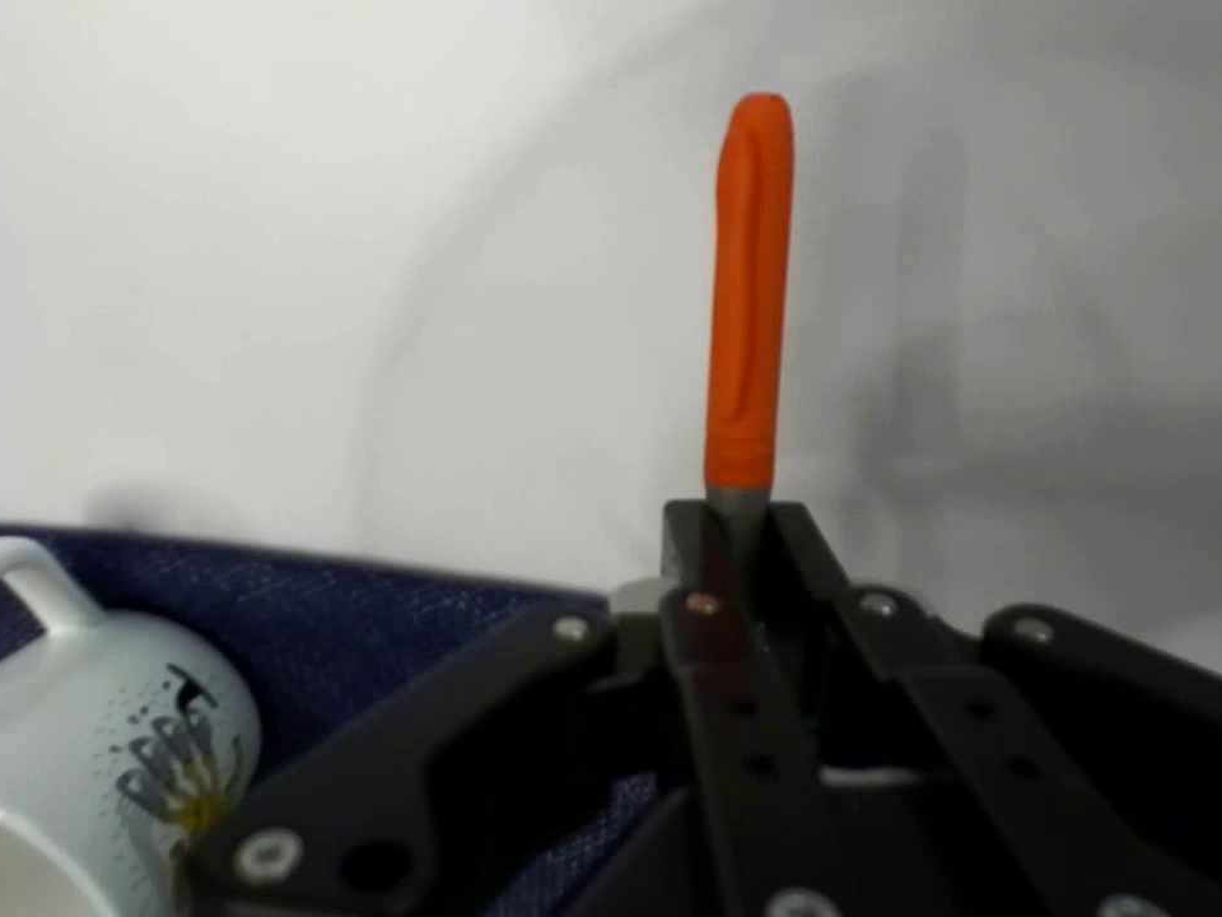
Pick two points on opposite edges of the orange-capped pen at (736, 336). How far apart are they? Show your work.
Actual size ~ 1.1 cm
Edge pixels: (711, 335), (781, 338)
Size in pixels = sqrt((781 - 711)**2 + (338 - 335)**2) = 70 px
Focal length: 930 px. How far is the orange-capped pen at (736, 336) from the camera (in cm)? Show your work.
Distance = focal length * actual size / size in pixels = 930 * 1.1 / 70 = 14.6 cm
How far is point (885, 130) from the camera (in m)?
0.200
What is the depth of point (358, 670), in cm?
26.4
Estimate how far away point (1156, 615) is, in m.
0.235
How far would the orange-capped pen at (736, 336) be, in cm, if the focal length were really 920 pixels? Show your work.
Distance = focal length * actual size / size in pixels = 920 * 1.1 / 70 = 14.5 cm
